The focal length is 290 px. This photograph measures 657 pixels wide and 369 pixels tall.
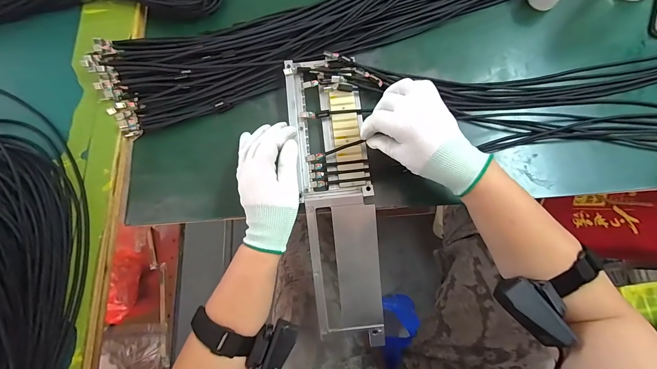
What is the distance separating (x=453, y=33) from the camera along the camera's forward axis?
43.3 cm

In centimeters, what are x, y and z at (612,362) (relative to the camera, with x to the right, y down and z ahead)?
(23.7, 14.9, 24.4)

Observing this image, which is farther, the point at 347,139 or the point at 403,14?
the point at 403,14

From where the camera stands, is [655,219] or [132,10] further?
[655,219]

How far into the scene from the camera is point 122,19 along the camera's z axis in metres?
0.437

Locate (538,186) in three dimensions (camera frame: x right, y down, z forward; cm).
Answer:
(27.1, 0.2, 37.7)

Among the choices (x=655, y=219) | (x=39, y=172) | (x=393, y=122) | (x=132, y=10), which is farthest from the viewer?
(x=655, y=219)

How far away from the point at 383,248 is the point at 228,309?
909 mm

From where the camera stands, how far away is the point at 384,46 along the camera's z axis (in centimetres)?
43.0

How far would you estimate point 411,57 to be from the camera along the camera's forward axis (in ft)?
1.401

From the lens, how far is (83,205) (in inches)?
14.67

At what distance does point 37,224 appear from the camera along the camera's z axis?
0.346 meters

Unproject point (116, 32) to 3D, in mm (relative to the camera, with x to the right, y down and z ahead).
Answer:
(-311, -223, 428)

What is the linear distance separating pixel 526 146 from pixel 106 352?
88.3cm

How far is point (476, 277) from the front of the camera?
0.384 meters

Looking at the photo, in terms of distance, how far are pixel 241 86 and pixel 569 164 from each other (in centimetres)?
45.3

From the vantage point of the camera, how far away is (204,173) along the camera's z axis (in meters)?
0.402

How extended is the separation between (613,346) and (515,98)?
0.299m

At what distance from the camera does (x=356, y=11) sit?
420 millimetres

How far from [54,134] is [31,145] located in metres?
0.028

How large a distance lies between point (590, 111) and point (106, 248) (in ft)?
2.134

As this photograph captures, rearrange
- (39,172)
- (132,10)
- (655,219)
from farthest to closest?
(655,219) → (132,10) → (39,172)

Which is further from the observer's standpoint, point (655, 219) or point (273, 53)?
point (655, 219)
